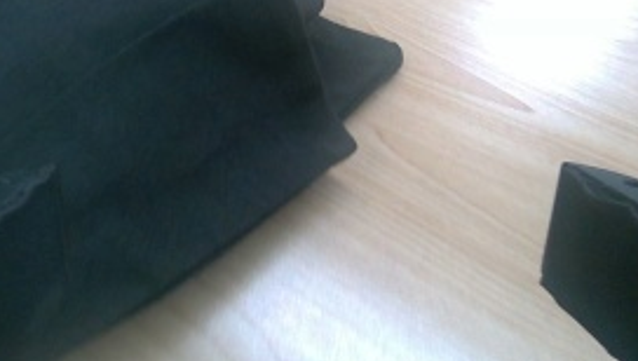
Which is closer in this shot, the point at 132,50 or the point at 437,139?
the point at 132,50

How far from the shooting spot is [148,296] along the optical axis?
17.7 centimetres

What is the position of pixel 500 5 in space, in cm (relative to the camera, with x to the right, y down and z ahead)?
(9.6, -9.3, 27.8)

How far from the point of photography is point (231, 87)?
203 mm

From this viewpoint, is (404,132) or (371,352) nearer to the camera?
(371,352)

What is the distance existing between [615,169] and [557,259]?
17.0 centimetres

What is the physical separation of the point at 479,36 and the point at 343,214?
0.126m

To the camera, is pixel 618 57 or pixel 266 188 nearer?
pixel 266 188

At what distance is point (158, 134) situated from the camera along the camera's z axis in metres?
0.188

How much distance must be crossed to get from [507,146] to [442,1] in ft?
0.304

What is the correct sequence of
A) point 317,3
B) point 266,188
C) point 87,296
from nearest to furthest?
1. point 87,296
2. point 266,188
3. point 317,3

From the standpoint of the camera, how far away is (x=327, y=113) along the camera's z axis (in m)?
0.220

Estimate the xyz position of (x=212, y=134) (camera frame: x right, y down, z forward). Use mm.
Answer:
(-43, -18, 199)

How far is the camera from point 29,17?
0.191 meters

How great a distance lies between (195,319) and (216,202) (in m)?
0.044

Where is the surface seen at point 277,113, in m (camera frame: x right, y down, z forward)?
(-0.018, -0.028, 0.212)

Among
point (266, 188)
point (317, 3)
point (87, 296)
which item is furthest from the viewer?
point (317, 3)

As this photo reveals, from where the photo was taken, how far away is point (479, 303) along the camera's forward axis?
197mm

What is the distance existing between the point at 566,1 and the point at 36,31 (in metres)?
0.266

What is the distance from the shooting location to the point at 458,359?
0.187 meters

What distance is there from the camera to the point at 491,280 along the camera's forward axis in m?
0.202

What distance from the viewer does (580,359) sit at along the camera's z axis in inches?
7.56
